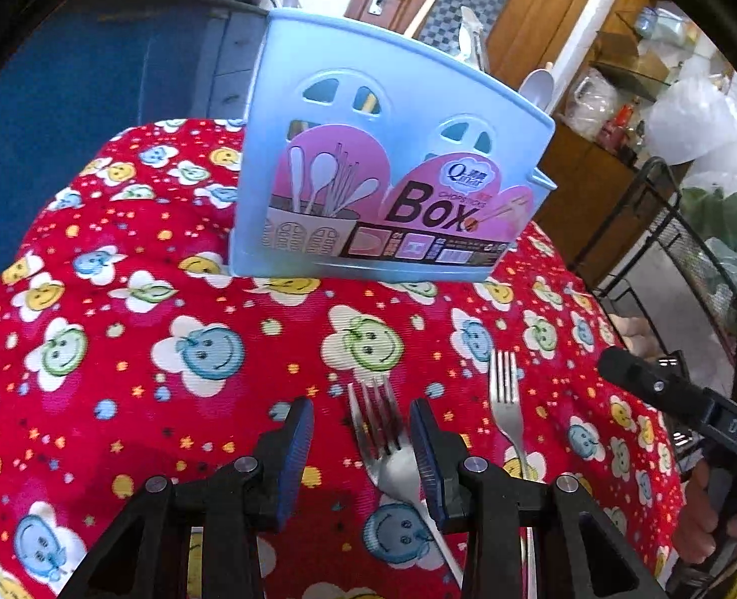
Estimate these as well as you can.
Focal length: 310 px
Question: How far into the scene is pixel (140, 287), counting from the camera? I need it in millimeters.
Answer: around 133 mm

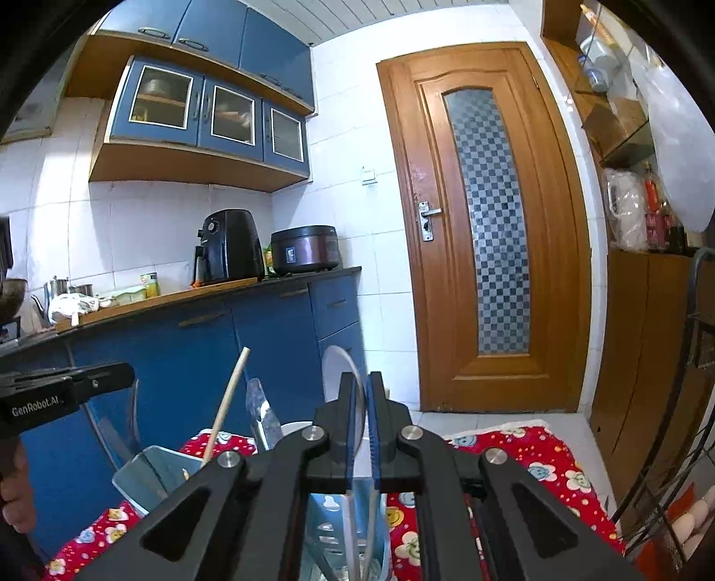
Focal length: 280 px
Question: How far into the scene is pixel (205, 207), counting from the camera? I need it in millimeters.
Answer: around 1109 mm

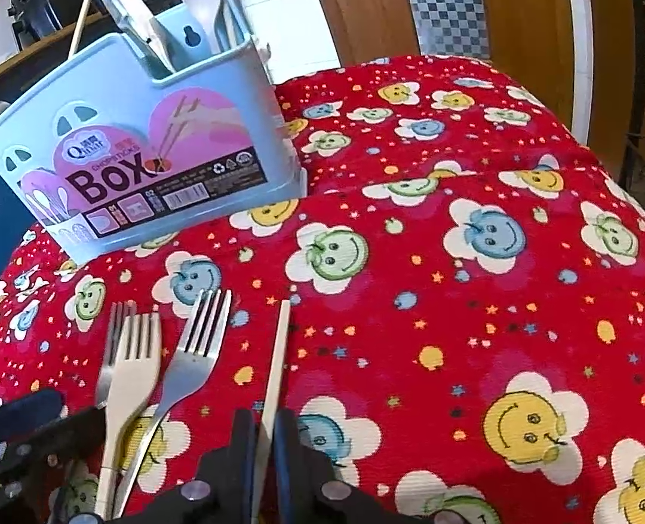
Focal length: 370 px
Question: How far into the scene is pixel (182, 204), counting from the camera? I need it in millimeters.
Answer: around 205 mm

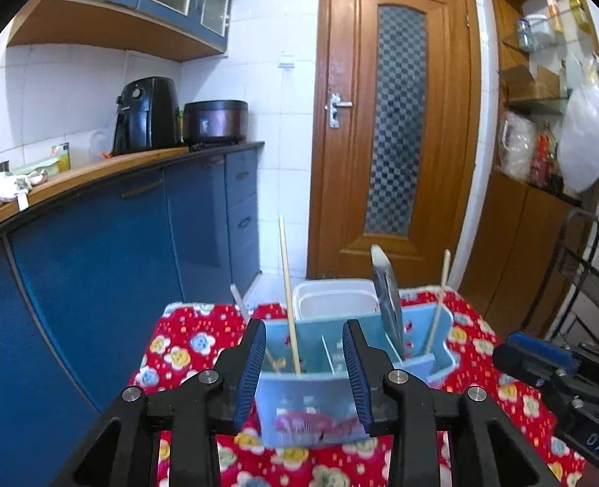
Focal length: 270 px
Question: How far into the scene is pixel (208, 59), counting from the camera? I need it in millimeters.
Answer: around 1168 mm

